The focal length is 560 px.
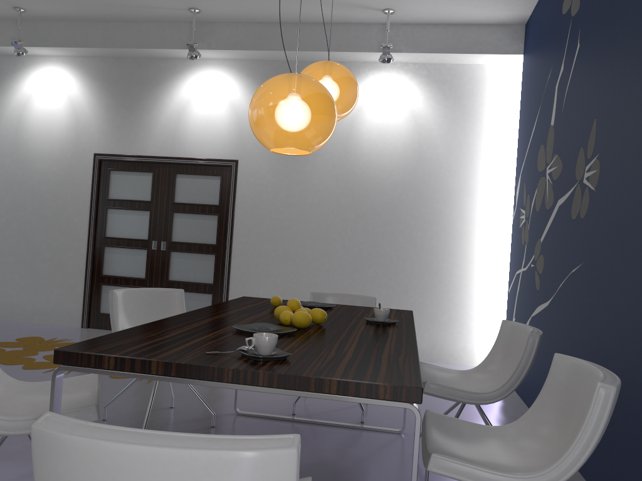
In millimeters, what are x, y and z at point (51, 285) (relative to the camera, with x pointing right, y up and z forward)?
(-3193, -539, 6592)

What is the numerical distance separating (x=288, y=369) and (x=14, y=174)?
6.30m

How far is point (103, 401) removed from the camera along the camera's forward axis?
3767mm

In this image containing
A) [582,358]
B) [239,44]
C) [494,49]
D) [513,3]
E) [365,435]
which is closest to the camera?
[582,358]

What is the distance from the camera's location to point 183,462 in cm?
95

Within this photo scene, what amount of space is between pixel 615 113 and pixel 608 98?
171 mm

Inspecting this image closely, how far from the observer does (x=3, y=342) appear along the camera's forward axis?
5.43 m

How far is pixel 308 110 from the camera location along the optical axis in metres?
2.08

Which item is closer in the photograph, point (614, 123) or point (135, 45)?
point (614, 123)

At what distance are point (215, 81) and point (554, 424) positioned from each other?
5.39m

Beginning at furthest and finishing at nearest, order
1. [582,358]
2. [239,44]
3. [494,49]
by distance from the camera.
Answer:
[239,44], [494,49], [582,358]

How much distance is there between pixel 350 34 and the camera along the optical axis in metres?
5.81

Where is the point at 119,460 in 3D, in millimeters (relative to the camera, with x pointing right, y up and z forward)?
(-345, -377, 953)

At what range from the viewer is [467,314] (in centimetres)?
588

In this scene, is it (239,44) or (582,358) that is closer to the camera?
(582,358)

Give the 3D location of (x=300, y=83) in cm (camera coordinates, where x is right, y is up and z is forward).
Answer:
(-8, 59, 210)

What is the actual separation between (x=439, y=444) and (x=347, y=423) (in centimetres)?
170

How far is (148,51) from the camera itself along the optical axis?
6220 mm

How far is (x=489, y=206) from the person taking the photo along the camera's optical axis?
231 inches

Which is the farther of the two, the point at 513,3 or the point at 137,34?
the point at 137,34

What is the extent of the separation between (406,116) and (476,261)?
1.72 meters

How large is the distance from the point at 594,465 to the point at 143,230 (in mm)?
5172

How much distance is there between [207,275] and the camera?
6.35 meters
